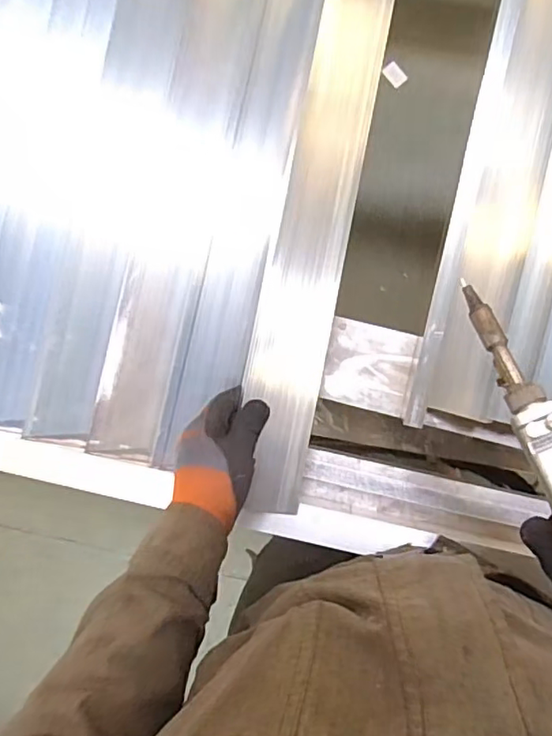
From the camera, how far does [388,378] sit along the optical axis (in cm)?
66.8

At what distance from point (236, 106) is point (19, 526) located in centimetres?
128.1

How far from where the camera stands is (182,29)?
682mm

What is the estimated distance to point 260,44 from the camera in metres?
0.668

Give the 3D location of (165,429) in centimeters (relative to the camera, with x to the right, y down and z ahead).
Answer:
(-12.0, 7.0, 65.2)

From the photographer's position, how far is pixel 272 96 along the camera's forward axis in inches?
26.27

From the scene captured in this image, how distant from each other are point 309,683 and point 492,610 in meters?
0.103

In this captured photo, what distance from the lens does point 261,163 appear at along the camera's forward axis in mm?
660

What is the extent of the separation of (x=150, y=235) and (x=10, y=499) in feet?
3.684

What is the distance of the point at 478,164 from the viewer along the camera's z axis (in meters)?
0.561

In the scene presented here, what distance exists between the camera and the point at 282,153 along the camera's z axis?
26.15 inches

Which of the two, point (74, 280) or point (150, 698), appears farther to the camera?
point (74, 280)

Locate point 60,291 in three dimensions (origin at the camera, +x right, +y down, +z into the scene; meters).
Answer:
(-0.240, -0.085, 0.680)

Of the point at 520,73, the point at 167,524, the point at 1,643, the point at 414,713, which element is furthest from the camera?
the point at 1,643

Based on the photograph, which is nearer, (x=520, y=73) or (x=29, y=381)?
(x=520, y=73)

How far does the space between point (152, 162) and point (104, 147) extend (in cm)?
5.7

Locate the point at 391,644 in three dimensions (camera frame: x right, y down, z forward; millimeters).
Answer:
(61, 145, 291)

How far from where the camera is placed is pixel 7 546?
1.544 meters

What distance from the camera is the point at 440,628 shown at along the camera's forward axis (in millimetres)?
285

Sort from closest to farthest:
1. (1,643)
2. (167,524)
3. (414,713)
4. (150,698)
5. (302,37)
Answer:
(414,713) < (150,698) < (167,524) < (302,37) < (1,643)

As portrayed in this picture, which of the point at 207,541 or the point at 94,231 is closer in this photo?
the point at 207,541

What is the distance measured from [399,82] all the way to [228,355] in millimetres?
1097

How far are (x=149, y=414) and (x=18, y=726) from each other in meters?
0.337
